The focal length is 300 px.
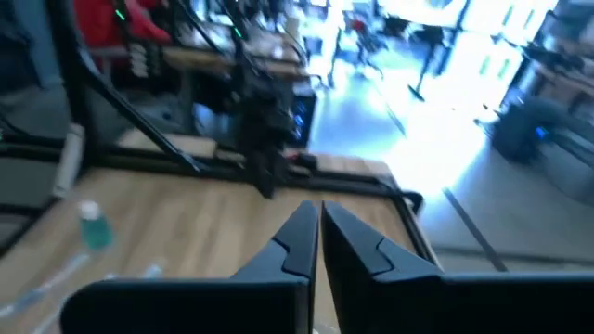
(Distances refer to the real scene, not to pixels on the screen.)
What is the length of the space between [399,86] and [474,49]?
117.6cm

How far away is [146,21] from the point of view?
177.6cm

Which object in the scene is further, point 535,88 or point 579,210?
point 535,88

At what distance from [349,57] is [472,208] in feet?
9.358

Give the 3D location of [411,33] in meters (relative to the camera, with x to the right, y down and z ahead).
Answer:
(1.553, -1.750, 4.011)

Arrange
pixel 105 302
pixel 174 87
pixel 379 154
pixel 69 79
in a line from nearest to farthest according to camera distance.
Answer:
pixel 105 302 < pixel 69 79 < pixel 174 87 < pixel 379 154

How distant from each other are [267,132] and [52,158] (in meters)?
0.534

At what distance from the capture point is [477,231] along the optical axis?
2.017 meters

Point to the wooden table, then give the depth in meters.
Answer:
(186,231), 0.577 meters

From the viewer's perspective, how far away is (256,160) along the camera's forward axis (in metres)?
0.533

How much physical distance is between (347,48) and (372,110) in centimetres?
127.0

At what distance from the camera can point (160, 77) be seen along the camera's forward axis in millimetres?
1703

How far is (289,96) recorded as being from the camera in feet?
1.799

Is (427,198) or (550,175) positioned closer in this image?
(427,198)

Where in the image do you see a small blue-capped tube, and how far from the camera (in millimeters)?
[91, 225], 483 millimeters

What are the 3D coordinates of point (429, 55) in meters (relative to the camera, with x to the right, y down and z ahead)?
(1.873, -1.532, 4.199)

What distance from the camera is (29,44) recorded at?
2680mm

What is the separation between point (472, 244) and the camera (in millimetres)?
1901

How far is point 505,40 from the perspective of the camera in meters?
4.015
